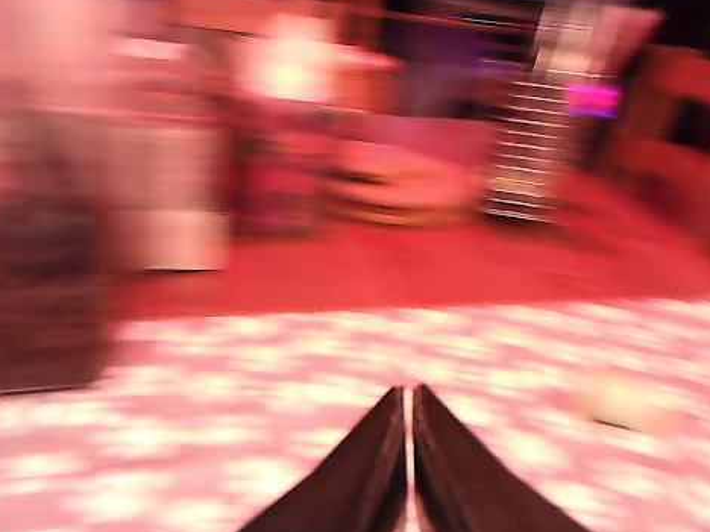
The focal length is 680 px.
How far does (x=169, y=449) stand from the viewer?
1.188 ft

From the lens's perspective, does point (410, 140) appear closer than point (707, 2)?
Yes

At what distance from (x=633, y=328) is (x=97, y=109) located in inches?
17.33

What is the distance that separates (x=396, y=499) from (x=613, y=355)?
16.68 inches

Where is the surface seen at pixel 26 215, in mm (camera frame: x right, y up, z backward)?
(-187, 29, -400)

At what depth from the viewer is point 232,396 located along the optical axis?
406mm

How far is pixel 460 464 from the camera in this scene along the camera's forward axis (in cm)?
9.5

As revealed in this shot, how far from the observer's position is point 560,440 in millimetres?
393

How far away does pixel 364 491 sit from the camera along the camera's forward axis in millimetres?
88

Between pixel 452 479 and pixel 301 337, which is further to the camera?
pixel 301 337

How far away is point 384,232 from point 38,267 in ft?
1.153

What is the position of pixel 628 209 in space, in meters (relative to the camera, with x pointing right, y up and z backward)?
(0.320, 0.066, -0.790)

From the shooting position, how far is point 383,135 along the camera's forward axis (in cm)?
100.5

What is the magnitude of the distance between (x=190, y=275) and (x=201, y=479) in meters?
0.234

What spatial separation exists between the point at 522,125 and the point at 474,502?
64.5 cm

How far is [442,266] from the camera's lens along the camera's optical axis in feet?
1.976

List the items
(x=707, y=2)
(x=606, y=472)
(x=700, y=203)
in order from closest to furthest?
1. (x=606, y=472)
2. (x=700, y=203)
3. (x=707, y=2)

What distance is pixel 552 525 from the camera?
78 millimetres

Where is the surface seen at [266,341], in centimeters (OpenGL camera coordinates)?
(-6.0, -5.1, -46.3)

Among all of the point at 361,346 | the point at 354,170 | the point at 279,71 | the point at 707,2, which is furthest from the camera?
the point at 707,2

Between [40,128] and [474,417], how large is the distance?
0.366 m

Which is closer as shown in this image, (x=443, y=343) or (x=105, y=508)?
(x=105, y=508)

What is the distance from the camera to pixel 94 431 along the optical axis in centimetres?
37.0
